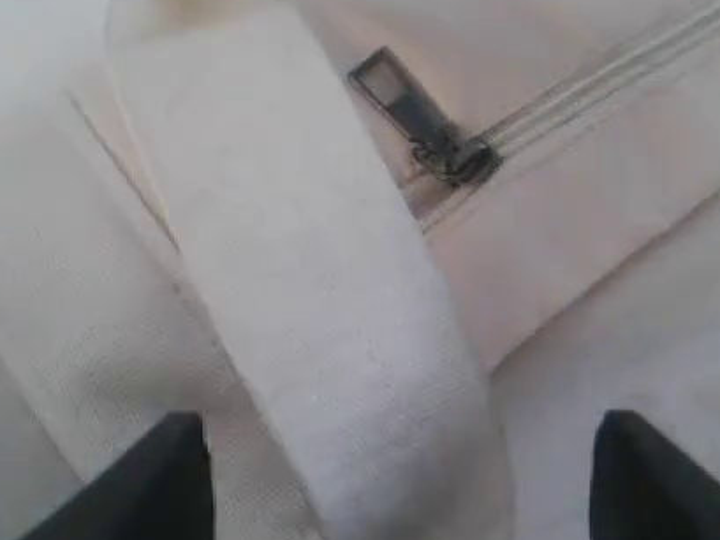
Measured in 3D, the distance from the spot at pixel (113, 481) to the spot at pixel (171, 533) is 0.4 inches.
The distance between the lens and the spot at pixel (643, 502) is 3.8 inches.
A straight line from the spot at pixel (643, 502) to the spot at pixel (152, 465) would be 2.2 inches long.
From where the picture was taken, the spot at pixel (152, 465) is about 3.9 inches away.
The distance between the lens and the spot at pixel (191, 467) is 4.2 inches.
